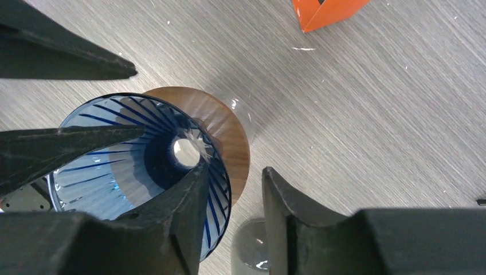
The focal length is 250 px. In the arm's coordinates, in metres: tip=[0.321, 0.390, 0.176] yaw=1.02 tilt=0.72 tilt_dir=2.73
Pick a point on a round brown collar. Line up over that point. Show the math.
Round brown collar: at (229, 132)
Where the gripper would land: (234, 170)
Gap right in the picture ≈ -0.005 m
Gap up in the picture ≈ 0.022 m
Picture right, in the arm's axes = (cos(yaw), sin(yaw)) = (cos(1.02), sin(1.02)) = (0.523, 0.852)
Picture up, in the arm's axes = (-sin(yaw), cos(yaw)) = (-0.852, 0.523)
Move = gap right × picture right + gap up × picture up = -0.005 × (0.523, 0.852) + 0.022 × (-0.852, 0.523) = (-0.021, 0.007) m
New position = tip + move = (0.321, 0.390) + (-0.021, 0.007) = (0.300, 0.397) m
Distance to move = √((-0.021)² + 0.007²) = 0.022 m
Lined up already (within 0.02 m)? 0.022 ≥ 0.02, so no
